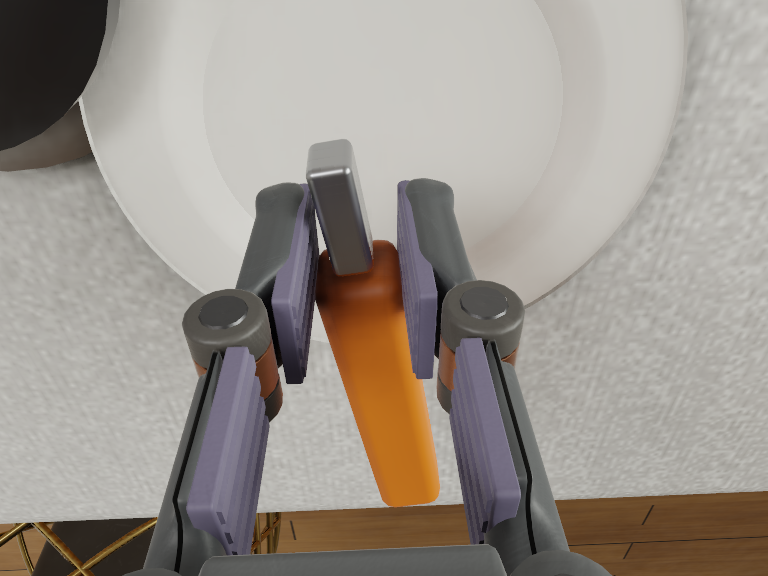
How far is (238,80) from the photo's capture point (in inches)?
6.77

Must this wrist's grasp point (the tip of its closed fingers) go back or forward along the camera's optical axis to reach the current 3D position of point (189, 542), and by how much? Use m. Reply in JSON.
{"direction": "back", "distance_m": 0.059}

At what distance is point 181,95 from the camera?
170 mm

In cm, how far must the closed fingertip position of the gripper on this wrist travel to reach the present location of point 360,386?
4.1

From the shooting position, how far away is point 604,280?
23.5 centimetres

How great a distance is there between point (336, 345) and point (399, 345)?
0.053ft

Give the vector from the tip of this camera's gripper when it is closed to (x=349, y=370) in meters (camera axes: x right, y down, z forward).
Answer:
(-0.003, 0.029, 0.017)

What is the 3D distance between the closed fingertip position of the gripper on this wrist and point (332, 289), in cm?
1.0

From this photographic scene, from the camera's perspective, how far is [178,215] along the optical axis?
0.633ft

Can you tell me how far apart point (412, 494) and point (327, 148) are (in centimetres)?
12.9

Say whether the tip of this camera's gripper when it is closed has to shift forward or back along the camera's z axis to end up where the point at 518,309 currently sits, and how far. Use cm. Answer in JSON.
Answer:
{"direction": "back", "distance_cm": 3.4}

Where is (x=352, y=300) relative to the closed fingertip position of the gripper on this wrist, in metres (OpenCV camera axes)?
(-0.001, 0.010, 0.000)

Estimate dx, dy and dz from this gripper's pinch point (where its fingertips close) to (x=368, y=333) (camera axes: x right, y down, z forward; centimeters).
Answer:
(0.3, 1.9, 0.8)

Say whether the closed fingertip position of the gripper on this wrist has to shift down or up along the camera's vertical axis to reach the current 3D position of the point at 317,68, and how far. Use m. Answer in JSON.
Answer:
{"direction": "up", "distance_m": 0.058}

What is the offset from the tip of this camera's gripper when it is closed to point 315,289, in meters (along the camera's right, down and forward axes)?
(-0.010, 0.008, 0.004)

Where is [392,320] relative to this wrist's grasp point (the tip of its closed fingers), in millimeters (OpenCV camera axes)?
(8, 15, 5)

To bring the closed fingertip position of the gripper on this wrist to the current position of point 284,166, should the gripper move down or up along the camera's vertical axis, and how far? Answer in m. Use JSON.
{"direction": "up", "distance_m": 0.033}

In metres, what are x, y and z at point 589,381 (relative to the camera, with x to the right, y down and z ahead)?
(0.099, 0.045, 0.275)

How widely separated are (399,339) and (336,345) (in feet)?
0.053

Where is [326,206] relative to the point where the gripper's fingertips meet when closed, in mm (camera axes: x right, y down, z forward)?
(-6, -10, -13)
